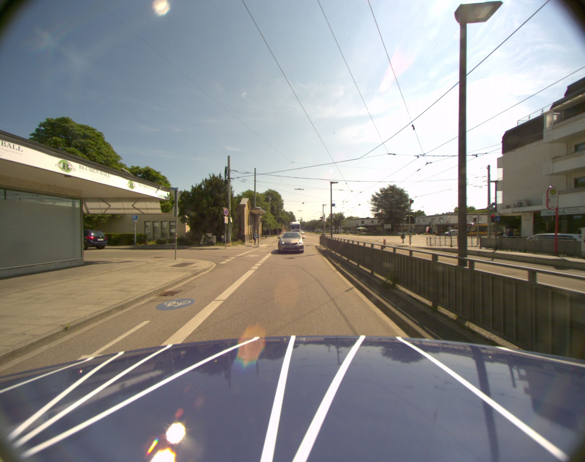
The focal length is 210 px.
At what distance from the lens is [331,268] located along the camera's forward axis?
8.77m

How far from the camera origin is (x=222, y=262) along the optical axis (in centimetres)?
1080

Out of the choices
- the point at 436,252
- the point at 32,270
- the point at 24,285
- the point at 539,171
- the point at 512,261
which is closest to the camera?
the point at 24,285

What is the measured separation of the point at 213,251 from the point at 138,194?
26.1 feet

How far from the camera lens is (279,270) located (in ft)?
27.8

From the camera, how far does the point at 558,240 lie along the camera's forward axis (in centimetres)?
1047

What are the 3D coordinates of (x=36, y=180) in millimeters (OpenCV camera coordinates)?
(-7624, -1565, 6092)

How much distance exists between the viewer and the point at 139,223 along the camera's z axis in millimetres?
23682

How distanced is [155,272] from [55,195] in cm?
435

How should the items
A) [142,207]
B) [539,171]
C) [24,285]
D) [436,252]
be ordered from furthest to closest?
[539,171] > [436,252] > [142,207] > [24,285]

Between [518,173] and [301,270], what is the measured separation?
27536mm

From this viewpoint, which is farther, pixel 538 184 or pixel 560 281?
pixel 538 184

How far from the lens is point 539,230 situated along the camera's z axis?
19.9 meters

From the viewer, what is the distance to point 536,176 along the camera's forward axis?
1983 cm

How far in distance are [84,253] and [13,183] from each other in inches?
408

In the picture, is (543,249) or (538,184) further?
(538,184)

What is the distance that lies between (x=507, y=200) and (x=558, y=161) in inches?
255

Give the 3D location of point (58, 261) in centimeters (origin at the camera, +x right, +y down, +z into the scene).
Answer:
(-863, 102, 755)

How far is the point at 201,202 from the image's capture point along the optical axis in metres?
17.9

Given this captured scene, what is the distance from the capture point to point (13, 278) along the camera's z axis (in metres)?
6.29

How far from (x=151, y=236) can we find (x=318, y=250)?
20.3 m

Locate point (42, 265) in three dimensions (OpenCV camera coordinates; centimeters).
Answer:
(-860, 110, 704)
